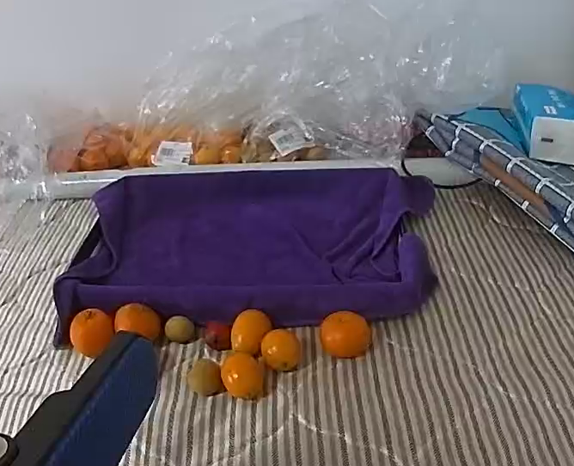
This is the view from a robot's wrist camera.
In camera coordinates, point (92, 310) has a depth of 44.3 cm.
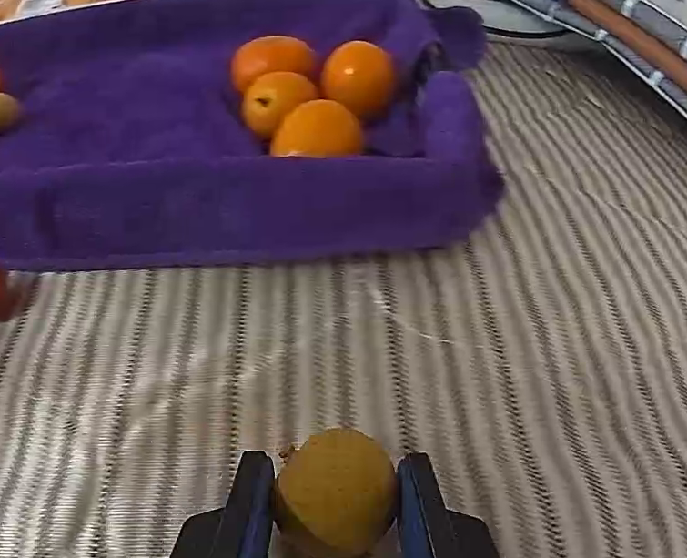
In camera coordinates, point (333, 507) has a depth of 9.8 cm.
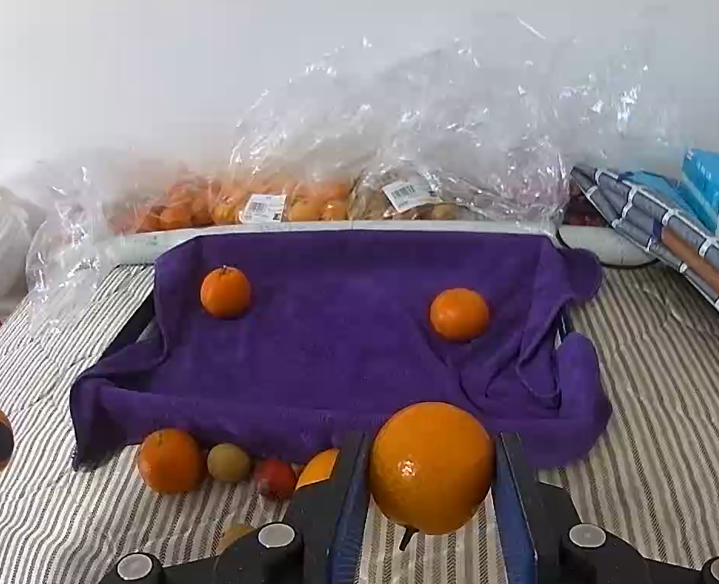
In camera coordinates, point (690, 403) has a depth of 25.0 cm.
